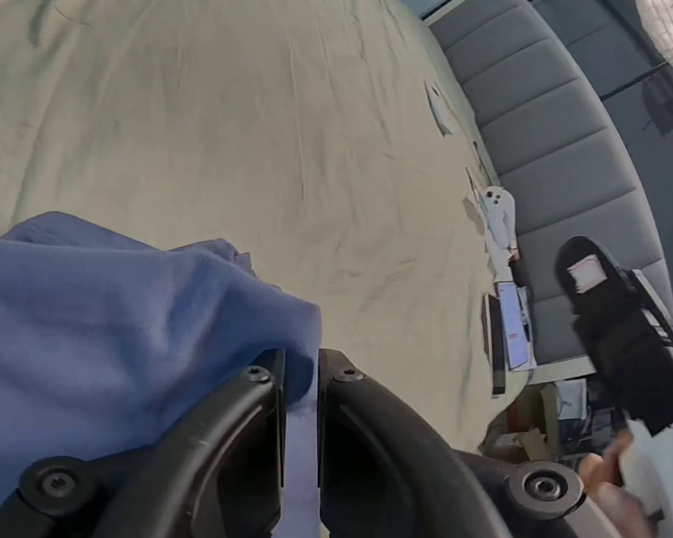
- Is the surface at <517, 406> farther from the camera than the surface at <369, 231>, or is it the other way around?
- Of the surface at <517, 406> and the surface at <369, 231>, the more distant from the viewpoint is the surface at <517, 406>.
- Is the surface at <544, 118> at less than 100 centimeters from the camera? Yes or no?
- Yes
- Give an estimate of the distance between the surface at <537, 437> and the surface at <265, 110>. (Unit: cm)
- The distance of the surface at <537, 437> from the surface at <265, 110> is about 170.5 centimeters.
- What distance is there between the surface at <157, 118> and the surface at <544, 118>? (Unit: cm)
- The distance of the surface at <157, 118> from the surface at <544, 118> is about 85.5 centimeters.
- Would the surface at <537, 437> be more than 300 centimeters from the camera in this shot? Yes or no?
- No
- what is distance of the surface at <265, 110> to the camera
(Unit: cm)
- The range from the camera to the surface at <265, 110> is 24.7 centimeters.
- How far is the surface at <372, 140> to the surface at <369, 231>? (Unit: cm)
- A string stretched from the surface at <372, 140> to the surface at <369, 231> would measure 12.8 centimeters.
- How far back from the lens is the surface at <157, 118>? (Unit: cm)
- The surface at <157, 118> has a depth from the camera of 17.3 centimeters.
